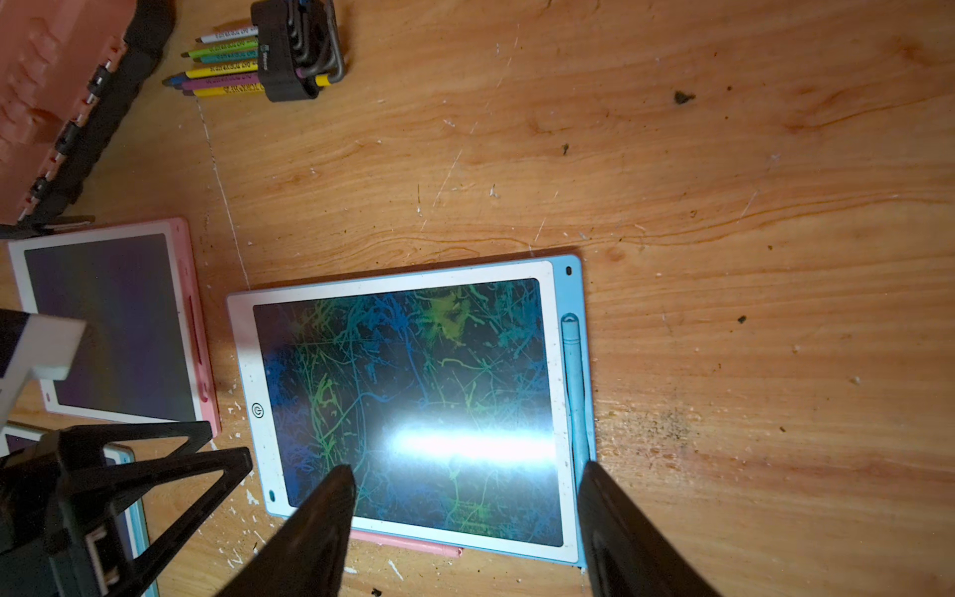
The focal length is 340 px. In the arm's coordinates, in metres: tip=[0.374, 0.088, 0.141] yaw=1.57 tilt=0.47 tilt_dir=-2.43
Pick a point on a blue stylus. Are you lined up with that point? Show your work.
Blue stylus: pixel (575, 381)
Spot straight below the gripper: (531, 358)
Gap right in the picture: about 0.027 m
Gap up in the picture: about -0.011 m
Picture right, in the arm's axes = (cos(yaw), sin(yaw)) = (cos(1.57), sin(1.57)) = (0.001, 1.000)
Picture up, in the arm's axes = (-sin(yaw), cos(yaw)) = (-1.000, 0.001)
Move = gap right * picture right + gap up * picture up = 0.027 * (0.001, 1.000) + (-0.011) * (-1.000, 0.001) = (0.011, 0.027) m
Target = tip + move = (0.374, 0.088) + (0.011, 0.027) = (0.385, 0.115) m
Length of the move = sqrt(0.011^2 + 0.027^2) = 0.029 m
Lined up (within 0.02 m)? 0.029 >= 0.02, so no
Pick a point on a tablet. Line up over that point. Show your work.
Tablet: pixel (413, 387)
Spot straight below the gripper: (531, 358)
Gap right in the picture: about -0.083 m
Gap up in the picture: about -0.029 m
Picture right, in the arm's axes = (cos(yaw), sin(yaw)) = (cos(1.57), sin(1.57)) = (0.001, 1.000)
Picture up, in the arm's axes = (-sin(yaw), cos(yaw)) = (-1.000, 0.001)
Move = gap right * picture right + gap up * picture up = -0.083 * (0.001, 1.000) + (-0.029) * (-1.000, 0.001) = (0.029, -0.083) m
Target = tip + move = (0.374, 0.088) + (0.029, -0.083) = (0.403, 0.005) m
Length of the move = sqrt(0.029^2 + (-0.083)^2) = 0.088 m
Lined up to begin with (within 0.02 m)? 0.088 >= 0.02, so no
